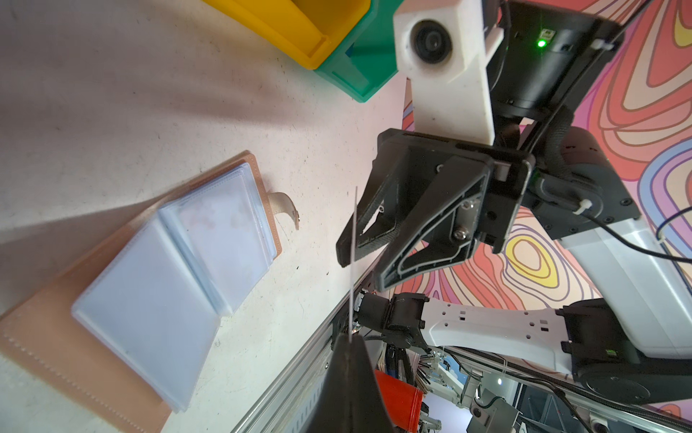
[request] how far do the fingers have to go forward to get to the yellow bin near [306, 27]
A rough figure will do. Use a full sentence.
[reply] Measured along the approach axis, the fingertips are short of the yellow bin near [306, 27] by 157 mm.
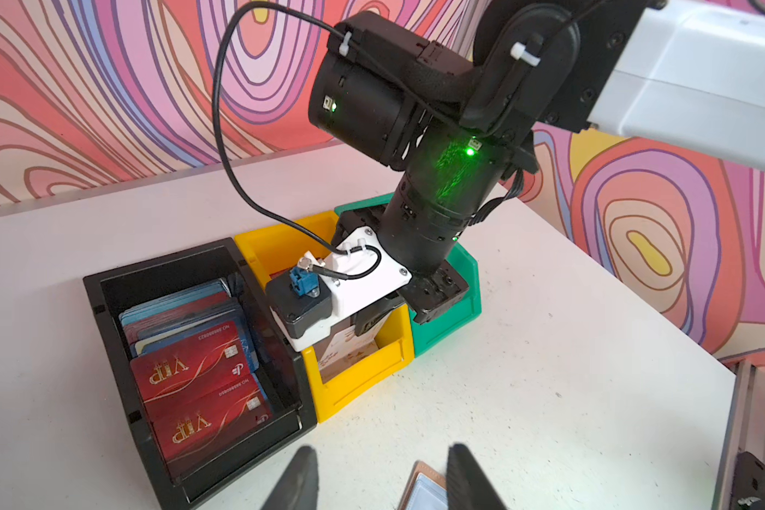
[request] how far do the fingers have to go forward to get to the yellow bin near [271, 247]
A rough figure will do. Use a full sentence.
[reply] Measured along the approach axis, the fingertips are short of the yellow bin near [271, 247] by 300 mm.
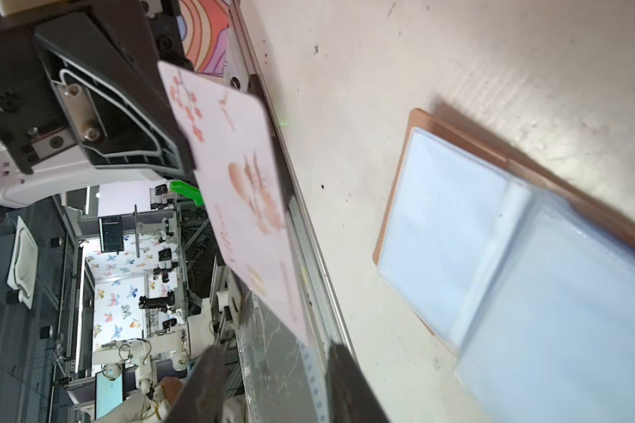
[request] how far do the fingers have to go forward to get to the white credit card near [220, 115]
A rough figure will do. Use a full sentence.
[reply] Measured along the approach axis, the fingertips are short of the white credit card near [220, 115] by 38 mm.
